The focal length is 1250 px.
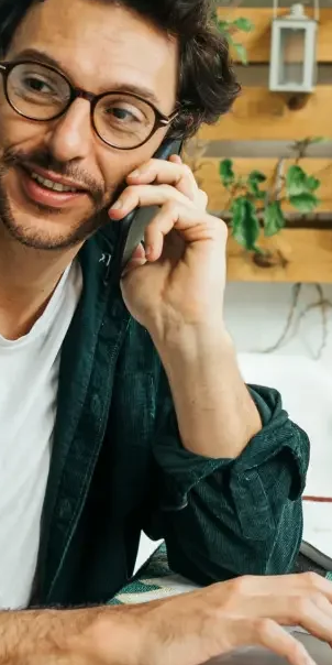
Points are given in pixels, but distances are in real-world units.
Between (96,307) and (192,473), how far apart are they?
0.84ft

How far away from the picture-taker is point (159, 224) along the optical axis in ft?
4.45

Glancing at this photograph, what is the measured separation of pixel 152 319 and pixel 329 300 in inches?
63.0

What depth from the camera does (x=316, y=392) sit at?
2.56 metres

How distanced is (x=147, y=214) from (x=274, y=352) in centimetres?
160

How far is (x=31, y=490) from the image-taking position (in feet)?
4.51

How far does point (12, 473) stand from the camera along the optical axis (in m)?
1.36

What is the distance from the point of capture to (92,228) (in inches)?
55.0

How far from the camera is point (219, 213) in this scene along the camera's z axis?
286cm

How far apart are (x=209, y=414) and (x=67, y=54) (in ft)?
1.35

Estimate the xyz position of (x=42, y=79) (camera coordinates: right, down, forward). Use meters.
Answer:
(-0.13, -0.27, 1.34)

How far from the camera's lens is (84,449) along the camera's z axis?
54.3 inches

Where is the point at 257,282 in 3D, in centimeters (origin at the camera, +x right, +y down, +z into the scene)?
(22, -12, 293)

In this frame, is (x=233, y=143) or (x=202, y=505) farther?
(x=233, y=143)

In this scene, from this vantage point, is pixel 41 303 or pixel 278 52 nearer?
pixel 41 303

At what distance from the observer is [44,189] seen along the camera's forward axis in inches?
52.8

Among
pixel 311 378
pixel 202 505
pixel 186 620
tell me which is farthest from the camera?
pixel 311 378

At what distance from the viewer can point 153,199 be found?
1366 mm

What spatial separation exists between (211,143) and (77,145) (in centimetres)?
164

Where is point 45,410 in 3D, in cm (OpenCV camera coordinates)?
(-13, 9, 140)

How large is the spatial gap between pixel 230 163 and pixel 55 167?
4.91ft

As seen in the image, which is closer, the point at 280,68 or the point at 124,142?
the point at 124,142

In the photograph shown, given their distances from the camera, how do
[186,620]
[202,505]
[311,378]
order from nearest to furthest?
[186,620], [202,505], [311,378]
